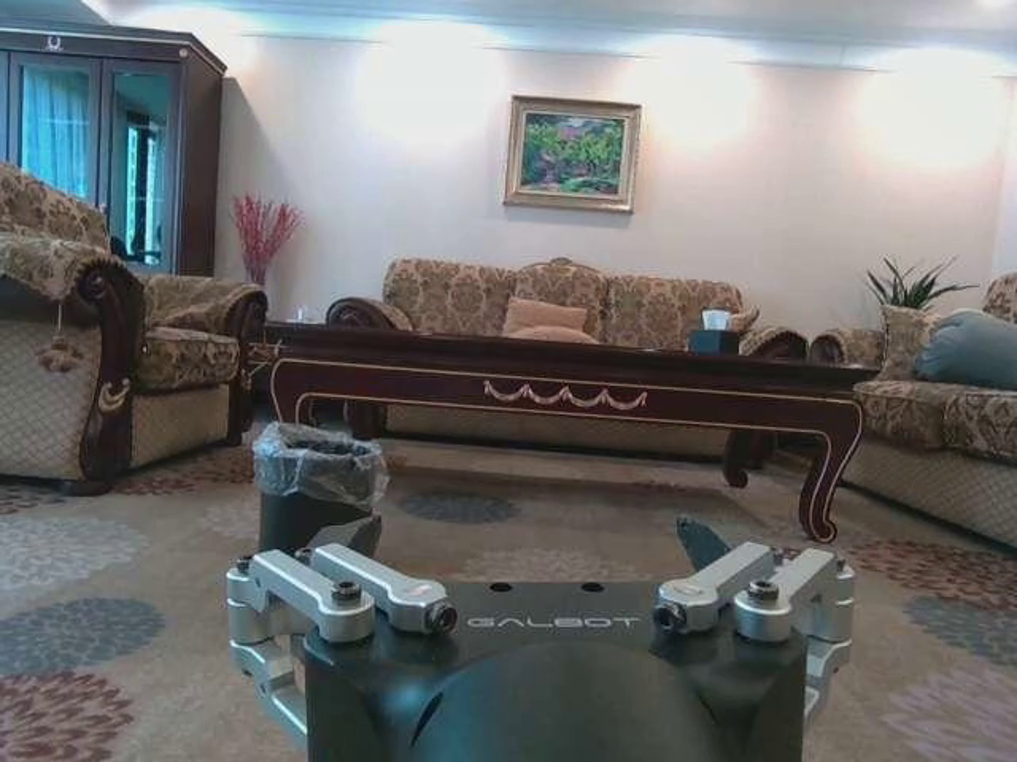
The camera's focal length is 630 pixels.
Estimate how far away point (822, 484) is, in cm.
175.0
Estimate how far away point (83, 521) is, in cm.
147.4
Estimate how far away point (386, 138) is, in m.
3.859
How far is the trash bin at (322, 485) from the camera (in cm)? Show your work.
Real span ≈ 23.8 cm
Endpoints: (260, 489), (387, 481)
Span in pixels = √((387 − 260)² + (489 − 481)²) = 127 px
Depth = focal length × real span ÷ span in pixels = 630 × 23.8 ÷ 127 = 118.1 cm
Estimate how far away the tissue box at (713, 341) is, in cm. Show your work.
Real span ≈ 16.3 cm
Endpoints: (690, 341), (739, 341)
Span in pixels = 739 − 690 = 49 px
Depth = focal length × real span ÷ span in pixels = 630 × 16.3 ÷ 49 = 209.6 cm
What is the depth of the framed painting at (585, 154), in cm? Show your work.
Real span ≈ 77.8 cm
Endpoints: (509, 149), (636, 158)
Span in pixels = √((636 − 509)² + (158 − 149)²) = 127 px
Depth = focal length × real span ÷ span in pixels = 630 × 77.8 ÷ 127 = 385.9 cm
